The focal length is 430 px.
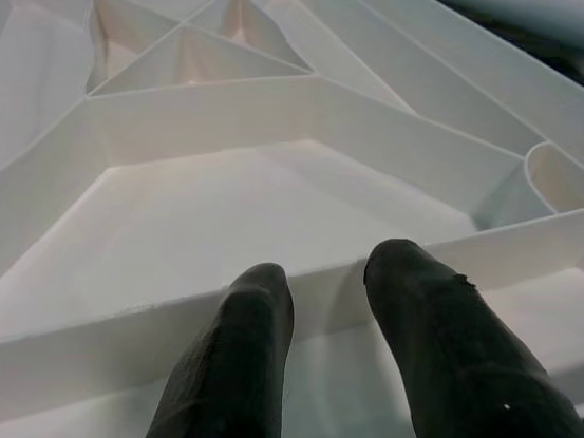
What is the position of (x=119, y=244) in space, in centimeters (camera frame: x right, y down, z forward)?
(-6.1, 0.9, 15.2)

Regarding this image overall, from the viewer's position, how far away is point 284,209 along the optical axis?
17.3 cm

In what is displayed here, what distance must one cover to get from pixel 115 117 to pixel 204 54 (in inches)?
3.21

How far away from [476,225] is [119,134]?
0.150 m

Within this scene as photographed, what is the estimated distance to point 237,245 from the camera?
15.4 cm

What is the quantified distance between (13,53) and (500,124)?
271 millimetres

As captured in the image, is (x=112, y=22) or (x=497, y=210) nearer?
(x=497, y=210)

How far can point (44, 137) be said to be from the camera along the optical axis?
0.507ft

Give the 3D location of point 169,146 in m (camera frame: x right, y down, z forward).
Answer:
(-0.054, -0.032, 0.190)

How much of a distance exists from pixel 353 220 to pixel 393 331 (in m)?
0.085

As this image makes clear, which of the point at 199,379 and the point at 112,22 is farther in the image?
the point at 112,22

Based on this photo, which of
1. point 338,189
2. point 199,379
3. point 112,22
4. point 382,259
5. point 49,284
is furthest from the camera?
point 112,22

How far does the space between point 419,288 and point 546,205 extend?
92mm

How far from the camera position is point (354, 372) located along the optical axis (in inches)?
4.71

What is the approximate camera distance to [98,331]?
0.324ft

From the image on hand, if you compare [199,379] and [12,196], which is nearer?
[199,379]

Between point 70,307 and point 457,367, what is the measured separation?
0.113 m

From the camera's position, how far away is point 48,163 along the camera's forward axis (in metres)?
0.157

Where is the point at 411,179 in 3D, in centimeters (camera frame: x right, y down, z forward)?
(5.2, -1.7, 18.4)

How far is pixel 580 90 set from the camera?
0.181 m

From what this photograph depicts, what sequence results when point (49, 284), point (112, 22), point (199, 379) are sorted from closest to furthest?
point (199, 379)
point (49, 284)
point (112, 22)

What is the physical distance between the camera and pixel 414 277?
0.258 ft

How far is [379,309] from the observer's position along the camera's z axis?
9.6 centimetres
